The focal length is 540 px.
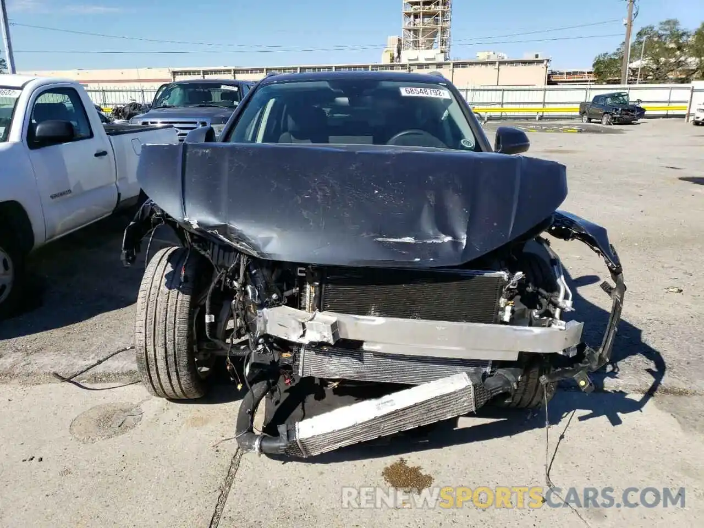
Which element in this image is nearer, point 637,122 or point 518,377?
point 518,377

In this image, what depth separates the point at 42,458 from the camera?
2.79 meters

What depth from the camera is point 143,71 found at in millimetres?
70312

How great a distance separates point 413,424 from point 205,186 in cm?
145

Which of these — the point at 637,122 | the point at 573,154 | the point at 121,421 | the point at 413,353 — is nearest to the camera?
the point at 413,353

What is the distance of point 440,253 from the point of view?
2254mm

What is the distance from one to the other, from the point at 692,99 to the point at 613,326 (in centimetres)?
3479

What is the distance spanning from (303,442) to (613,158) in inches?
615

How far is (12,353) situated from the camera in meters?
3.92

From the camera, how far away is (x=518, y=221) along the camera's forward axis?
7.71 feet

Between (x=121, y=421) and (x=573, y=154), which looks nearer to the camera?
(x=121, y=421)

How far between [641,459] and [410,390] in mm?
1392

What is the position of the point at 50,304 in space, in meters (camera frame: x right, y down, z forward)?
(-2.67, 0.36, 4.77)

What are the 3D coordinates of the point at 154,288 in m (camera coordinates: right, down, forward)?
(-1.05, 0.13, 2.88)

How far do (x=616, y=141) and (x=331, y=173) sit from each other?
21465 mm

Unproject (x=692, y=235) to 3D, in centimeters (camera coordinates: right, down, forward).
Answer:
(449, -37, 710)

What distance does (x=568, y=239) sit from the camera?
2.79 metres

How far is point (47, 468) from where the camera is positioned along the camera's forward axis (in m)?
2.72

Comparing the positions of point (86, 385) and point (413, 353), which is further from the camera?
point (86, 385)

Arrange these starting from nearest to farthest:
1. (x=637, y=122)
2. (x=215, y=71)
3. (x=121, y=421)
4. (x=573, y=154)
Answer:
1. (x=121, y=421)
2. (x=573, y=154)
3. (x=637, y=122)
4. (x=215, y=71)

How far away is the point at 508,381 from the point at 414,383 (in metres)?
0.43

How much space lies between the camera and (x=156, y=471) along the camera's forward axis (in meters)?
2.70

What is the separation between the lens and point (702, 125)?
2828cm
